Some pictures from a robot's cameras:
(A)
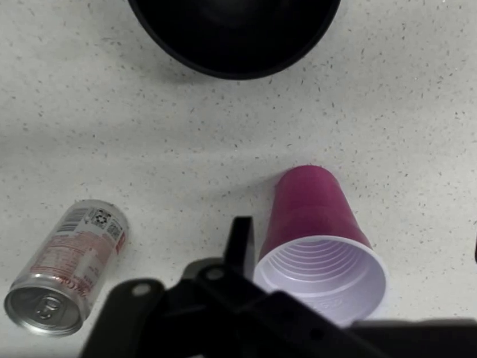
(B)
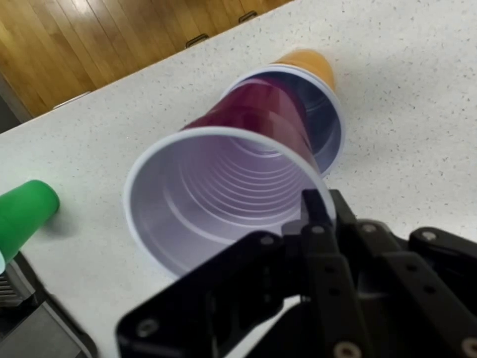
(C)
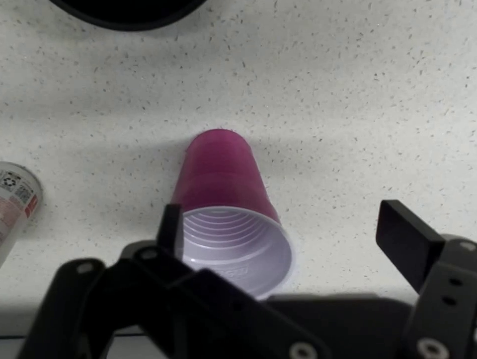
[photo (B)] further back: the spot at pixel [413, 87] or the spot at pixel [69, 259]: spot at pixel [69, 259]
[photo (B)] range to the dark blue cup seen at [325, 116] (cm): 30.2
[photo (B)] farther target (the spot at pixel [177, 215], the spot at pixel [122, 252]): spot at pixel [122, 252]
